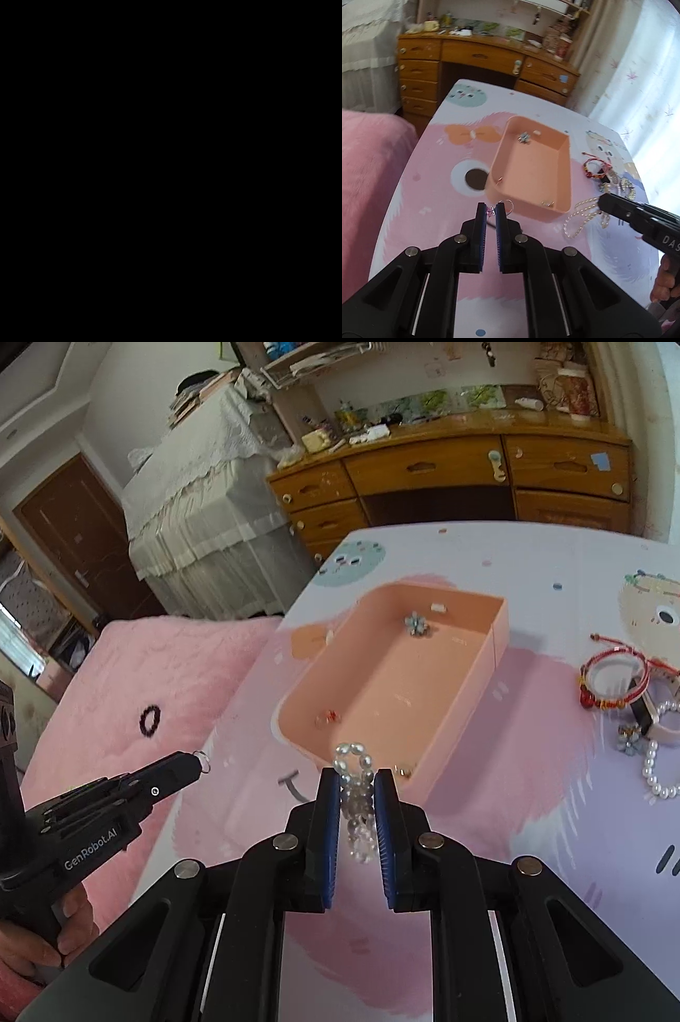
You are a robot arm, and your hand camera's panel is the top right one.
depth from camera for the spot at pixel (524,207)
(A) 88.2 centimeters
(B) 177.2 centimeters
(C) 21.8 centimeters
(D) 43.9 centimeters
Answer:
C
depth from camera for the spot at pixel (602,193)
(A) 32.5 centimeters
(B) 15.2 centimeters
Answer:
A
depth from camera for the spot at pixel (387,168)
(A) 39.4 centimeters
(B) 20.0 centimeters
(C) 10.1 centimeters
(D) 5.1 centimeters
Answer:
A
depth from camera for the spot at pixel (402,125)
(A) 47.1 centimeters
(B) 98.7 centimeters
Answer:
A
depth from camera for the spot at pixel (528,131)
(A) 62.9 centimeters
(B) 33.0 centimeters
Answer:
B
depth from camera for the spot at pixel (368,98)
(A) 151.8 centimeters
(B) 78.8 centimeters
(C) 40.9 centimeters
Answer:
B
